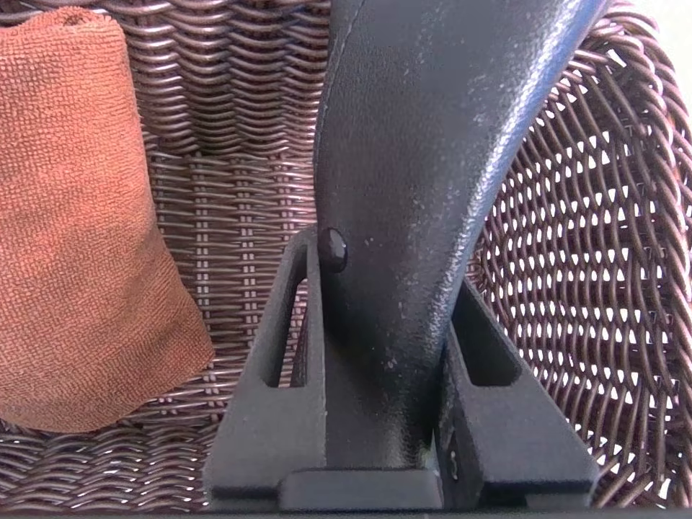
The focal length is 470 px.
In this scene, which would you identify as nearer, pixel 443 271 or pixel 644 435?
pixel 443 271

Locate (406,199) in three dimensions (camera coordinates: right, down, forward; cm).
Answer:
(1.0, -1.0, 7.9)

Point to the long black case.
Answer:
(401, 166)

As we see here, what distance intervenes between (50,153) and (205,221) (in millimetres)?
102

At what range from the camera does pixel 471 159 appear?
0.240 ft

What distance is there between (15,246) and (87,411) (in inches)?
2.35

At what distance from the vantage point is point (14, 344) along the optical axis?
0.132 meters

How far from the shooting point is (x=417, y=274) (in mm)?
82

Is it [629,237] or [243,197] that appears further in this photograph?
[243,197]

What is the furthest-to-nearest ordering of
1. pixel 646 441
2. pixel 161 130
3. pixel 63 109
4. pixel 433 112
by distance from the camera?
pixel 161 130
pixel 646 441
pixel 63 109
pixel 433 112

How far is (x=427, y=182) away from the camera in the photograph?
0.251 feet

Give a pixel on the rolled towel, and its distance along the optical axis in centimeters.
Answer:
(34,238), 12.6 centimeters

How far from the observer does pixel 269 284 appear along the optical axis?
0.741ft

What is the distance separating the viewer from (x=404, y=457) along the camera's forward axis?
9.5 centimetres

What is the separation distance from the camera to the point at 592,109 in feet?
0.633

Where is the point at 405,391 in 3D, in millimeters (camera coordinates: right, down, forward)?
(11, 25, 90)

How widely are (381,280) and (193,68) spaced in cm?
12.8

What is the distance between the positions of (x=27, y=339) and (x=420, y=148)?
0.418 feet

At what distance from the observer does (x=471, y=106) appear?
7.0cm
